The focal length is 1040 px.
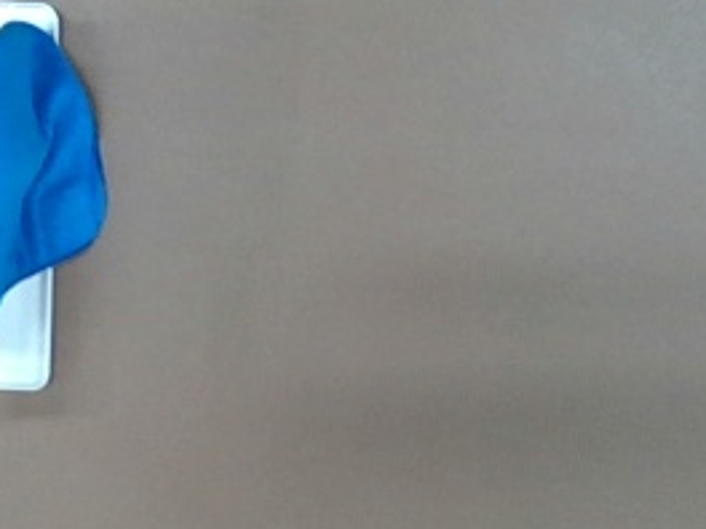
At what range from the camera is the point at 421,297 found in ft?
2.193

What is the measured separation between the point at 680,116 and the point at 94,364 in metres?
0.399

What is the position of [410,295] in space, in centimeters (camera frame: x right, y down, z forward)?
(3.4, 1.9, 66.7)

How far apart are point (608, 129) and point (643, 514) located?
25.2 centimetres

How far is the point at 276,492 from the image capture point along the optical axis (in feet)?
2.200

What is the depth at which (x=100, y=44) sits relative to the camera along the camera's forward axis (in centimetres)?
62.0

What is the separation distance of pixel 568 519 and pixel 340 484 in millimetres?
151

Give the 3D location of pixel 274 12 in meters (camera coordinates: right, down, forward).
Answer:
(-0.049, -0.155, 0.633)

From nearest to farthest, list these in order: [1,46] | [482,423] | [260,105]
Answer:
1. [1,46]
2. [260,105]
3. [482,423]

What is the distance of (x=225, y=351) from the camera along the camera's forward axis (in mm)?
655

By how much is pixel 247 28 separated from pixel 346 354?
8.40 inches

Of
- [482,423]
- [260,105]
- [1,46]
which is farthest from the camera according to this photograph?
[482,423]

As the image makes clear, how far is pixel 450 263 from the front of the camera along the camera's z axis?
0.668 m

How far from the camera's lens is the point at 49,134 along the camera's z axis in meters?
0.588

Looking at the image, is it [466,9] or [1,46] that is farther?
[466,9]

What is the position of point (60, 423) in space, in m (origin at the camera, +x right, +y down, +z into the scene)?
(-0.187, 0.102, 0.645)

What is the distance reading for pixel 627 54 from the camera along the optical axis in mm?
668

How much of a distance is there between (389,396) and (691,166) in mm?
238

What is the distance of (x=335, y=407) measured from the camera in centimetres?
66.9

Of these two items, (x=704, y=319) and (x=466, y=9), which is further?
(x=704, y=319)

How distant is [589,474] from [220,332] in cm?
25.7

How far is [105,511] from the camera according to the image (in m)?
0.656

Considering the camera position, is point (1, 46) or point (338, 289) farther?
point (338, 289)
